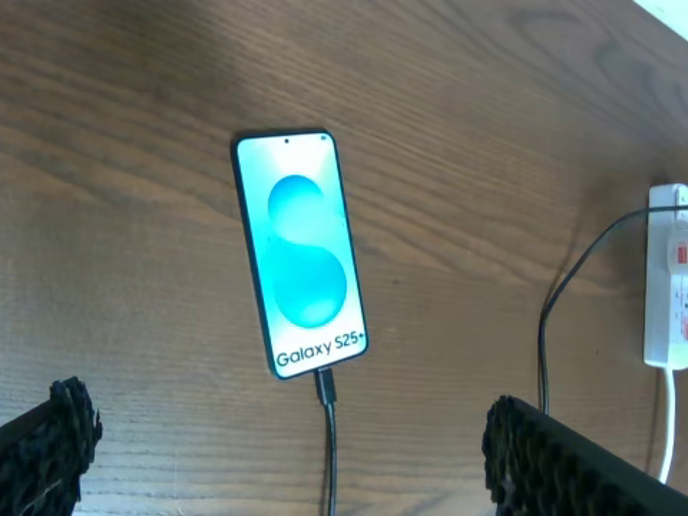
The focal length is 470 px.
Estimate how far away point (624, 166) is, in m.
0.516
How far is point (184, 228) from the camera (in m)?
0.281
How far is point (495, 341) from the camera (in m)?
0.407
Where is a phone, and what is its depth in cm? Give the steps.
Location: (284, 159)
Edges: (280, 131), (321, 367)
Size in the image = sqrt((321 - 280)^2 + (367 - 131)^2) = 240 px
Real size: about 15.8 cm
Distance = focal length * real size / size in the image = 470 * 15.8 / 240 = 30.9 cm
